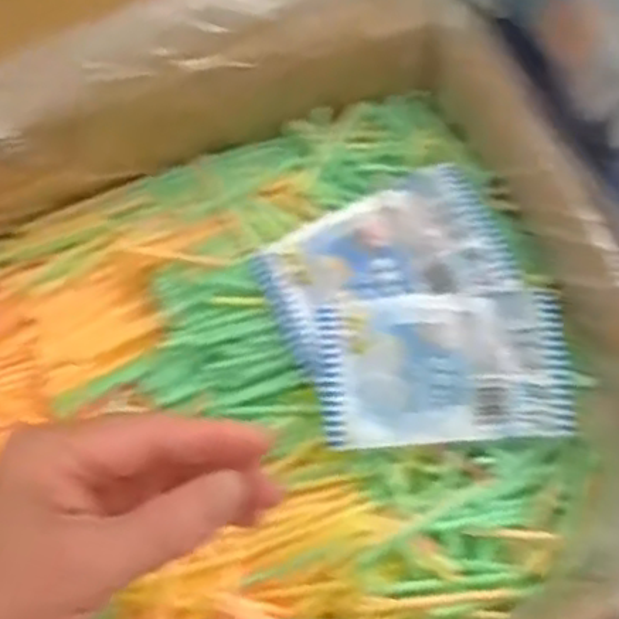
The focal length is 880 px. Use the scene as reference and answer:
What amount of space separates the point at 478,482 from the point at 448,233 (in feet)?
0.37

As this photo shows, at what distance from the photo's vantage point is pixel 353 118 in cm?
44.7

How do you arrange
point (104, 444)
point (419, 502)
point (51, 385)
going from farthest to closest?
point (51, 385) > point (419, 502) > point (104, 444)

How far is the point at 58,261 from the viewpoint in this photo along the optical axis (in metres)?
0.44

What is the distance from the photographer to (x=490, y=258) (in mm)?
405

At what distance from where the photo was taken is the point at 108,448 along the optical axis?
1.006 ft

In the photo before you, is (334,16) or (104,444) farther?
(334,16)

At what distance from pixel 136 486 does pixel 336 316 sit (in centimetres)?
12.5

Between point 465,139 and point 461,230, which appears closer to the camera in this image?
point 461,230

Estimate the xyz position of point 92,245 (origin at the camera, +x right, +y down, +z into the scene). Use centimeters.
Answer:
(-10.8, -3.2, 44.0)

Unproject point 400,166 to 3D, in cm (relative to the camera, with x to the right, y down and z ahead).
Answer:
(4.5, -7.1, 43.6)

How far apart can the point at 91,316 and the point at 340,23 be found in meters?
0.19

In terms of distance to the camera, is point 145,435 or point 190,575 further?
point 190,575

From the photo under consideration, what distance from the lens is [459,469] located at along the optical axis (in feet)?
1.25

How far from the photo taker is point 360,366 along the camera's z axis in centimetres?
39.1

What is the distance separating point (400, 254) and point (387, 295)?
21 millimetres

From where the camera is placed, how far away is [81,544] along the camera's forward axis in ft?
0.96

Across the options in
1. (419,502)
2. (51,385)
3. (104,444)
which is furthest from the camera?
(51,385)

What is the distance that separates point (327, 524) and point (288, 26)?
0.745 ft

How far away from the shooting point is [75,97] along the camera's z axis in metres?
0.38

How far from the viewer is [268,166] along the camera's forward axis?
17.47 inches

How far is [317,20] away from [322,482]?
0.21m

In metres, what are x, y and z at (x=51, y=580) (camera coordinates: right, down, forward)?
(-0.082, 0.086, 0.285)
